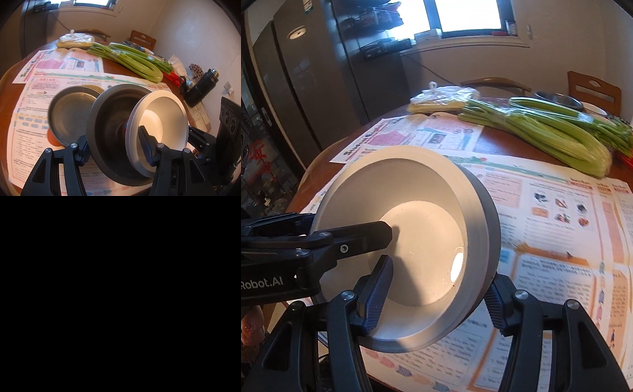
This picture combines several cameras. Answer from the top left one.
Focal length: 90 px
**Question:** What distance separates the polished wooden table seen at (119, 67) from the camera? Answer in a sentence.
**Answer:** The polished wooden table seen at (119, 67) has a depth from the camera of 40.0 cm.

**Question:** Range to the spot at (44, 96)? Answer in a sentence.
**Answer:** The depth of the spot at (44, 96) is 19.6 cm.

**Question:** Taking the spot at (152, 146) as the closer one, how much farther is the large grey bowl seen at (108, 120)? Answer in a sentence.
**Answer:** The additional distance from the camera to the large grey bowl seen at (108, 120), beyond the spot at (152, 146), is 3.8 cm.

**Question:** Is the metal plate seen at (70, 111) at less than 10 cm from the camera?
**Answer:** no

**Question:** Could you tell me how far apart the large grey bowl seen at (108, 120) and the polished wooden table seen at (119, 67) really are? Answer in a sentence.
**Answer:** The distance of the large grey bowl seen at (108, 120) from the polished wooden table seen at (119, 67) is about 33.6 cm.

